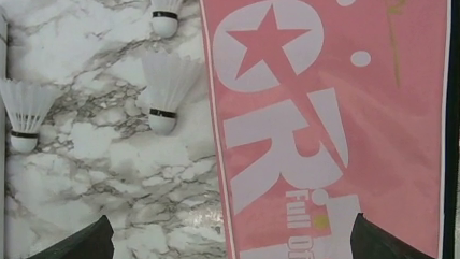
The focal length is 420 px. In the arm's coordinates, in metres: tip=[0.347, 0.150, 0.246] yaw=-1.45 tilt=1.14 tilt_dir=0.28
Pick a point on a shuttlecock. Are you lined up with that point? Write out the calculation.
Shuttlecock: at (28, 101)
Going straight down, the gripper lands at: (316, 255)
Error right in the image ≈ -0.315 m
Error up in the image ≈ 0.175 m
Image right, in the arm's axes = (cos(yaw), sin(yaw)) = (cos(-1.45), sin(-1.45)) = (0.121, -0.993)
Image up, in the arm's axes = (-sin(yaw), cos(yaw)) = (0.993, 0.121)
Move = error right * image right + error up * image up = -0.315 * (0.121, -0.993) + 0.175 * (0.993, 0.121) = (0.136, 0.334) m
Goal = tip + move = (0.347, 0.150) + (0.136, 0.334) = (0.483, 0.484) m
Length of the move = sqrt(0.136^2 + 0.334^2) = 0.361 m
Lined up (within 0.02 m)? 0.361 >= 0.02, so no
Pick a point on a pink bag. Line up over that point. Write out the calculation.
Pink bag: at (332, 48)
Going straight down, the gripper lands at: (316, 255)
Error right in the image ≈ 0.022 m
Error up in the image ≈ 0.169 m
Image right, in the arm's axes = (cos(yaw), sin(yaw)) = (cos(-1.45), sin(-1.45)) = (0.121, -0.993)
Image up, in the arm's axes = (-sin(yaw), cos(yaw)) = (0.993, 0.121)
Move = error right * image right + error up * image up = 0.022 * (0.121, -0.993) + 0.169 * (0.993, 0.121) = (0.170, -0.001) m
Goal = tip + move = (0.347, 0.150) + (0.170, -0.001) = (0.517, 0.149) m
Length of the move = sqrt(0.170^2 + (-0.001)^2) = 0.170 m
Lined up to begin with (within 0.02 m)? 0.170 >= 0.02, so no
